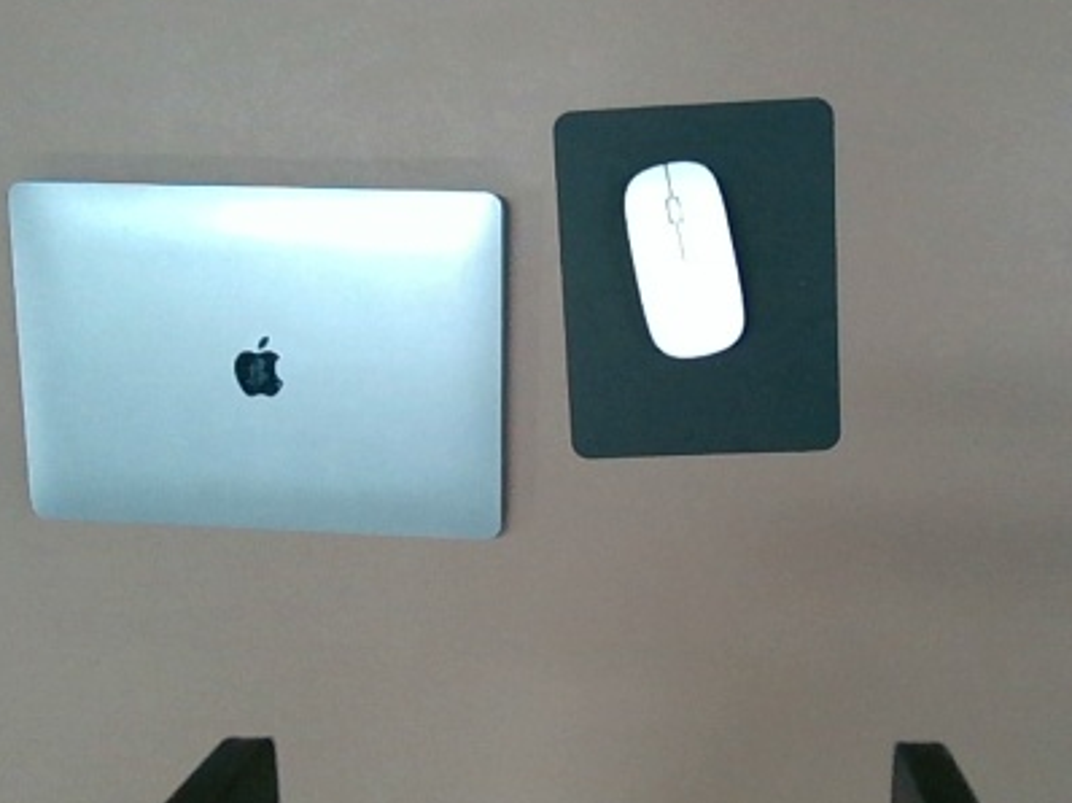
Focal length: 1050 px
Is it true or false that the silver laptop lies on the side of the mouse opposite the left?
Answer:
false
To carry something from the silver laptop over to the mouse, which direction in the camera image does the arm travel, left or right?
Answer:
right
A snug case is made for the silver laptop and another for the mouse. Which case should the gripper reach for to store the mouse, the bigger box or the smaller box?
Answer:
the smaller box
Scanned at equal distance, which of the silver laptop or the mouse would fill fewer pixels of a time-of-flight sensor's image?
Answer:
the mouse
